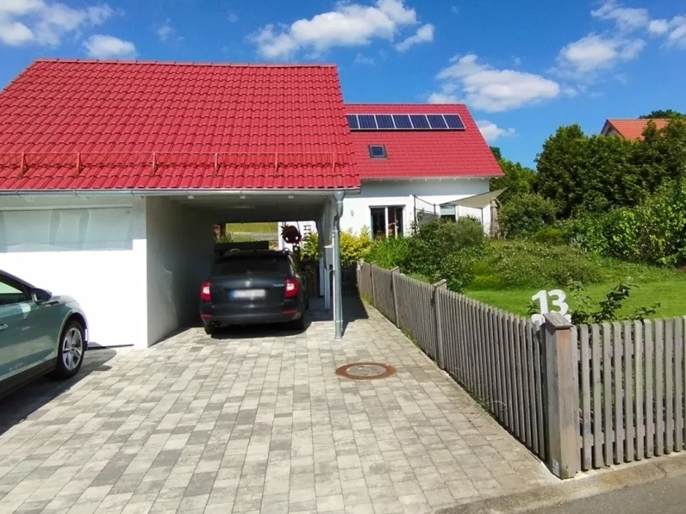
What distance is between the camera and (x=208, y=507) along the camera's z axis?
3664 mm

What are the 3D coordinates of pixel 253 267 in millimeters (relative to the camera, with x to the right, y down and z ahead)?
(-1605, 186, 9526)

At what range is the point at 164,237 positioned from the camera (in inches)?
388

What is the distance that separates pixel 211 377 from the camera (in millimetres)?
6965

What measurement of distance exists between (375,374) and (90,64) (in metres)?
10.7

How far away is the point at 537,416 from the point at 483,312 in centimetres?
133

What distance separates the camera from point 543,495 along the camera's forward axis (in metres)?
3.63

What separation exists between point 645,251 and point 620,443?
1498 cm

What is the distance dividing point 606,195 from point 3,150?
79.4ft

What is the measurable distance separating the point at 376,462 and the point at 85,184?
6581 millimetres

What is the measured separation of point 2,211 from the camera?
8626 mm

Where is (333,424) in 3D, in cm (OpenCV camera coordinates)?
(-9, 163, 510)

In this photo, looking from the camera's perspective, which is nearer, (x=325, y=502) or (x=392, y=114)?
(x=325, y=502)

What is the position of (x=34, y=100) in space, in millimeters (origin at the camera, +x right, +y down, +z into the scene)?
(-6411, -3256, 11067)

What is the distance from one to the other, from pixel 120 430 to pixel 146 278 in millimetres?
3882

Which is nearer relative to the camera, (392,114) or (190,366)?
(190,366)

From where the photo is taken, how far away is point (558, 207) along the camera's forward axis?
1017 inches

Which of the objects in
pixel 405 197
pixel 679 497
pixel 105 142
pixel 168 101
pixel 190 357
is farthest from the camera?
pixel 405 197

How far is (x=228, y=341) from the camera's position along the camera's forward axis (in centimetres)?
928

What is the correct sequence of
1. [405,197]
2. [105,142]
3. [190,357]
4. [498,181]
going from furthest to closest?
[498,181] > [405,197] > [105,142] > [190,357]

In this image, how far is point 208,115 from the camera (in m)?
11.2

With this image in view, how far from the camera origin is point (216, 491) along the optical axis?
389 cm

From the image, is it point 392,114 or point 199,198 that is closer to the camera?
point 199,198
